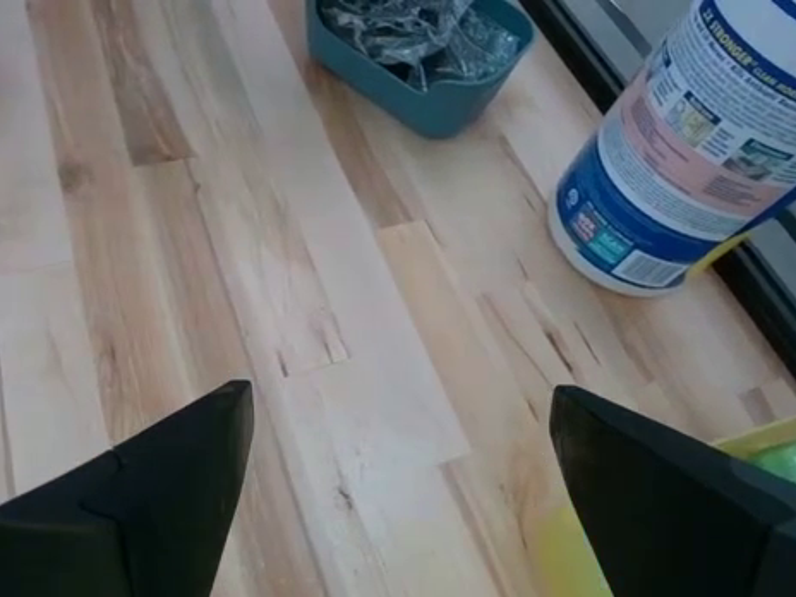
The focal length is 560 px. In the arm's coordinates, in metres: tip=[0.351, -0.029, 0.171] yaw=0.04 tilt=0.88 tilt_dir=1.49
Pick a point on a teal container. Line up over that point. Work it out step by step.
Teal container: at (440, 110)
Where the gripper would land: (315, 538)
Gap right in the image ≈ 0.073 m
Gap up in the image ≈ 0.264 m
Image right, in the arm's axes = (cos(yaw), sin(yaw)) = (cos(0.04), sin(0.04)) = (0.999, 0.040)
Image up, in the arm's axes = (-sin(yaw), cos(yaw)) = (-0.040, 0.999)
Move = gap right × image right + gap up × image up = 0.073 × (0.999, 0.040) + 0.264 × (-0.040, 0.999) = (0.062, 0.267) m
Goal = tip + move = (0.351, -0.029) + (0.062, 0.267) = (0.413, 0.238) m
Length of the move = √(0.062² + 0.267²) = 0.274 m
Already lined up (within 0.02 m)? 0.274 ≥ 0.02, so no
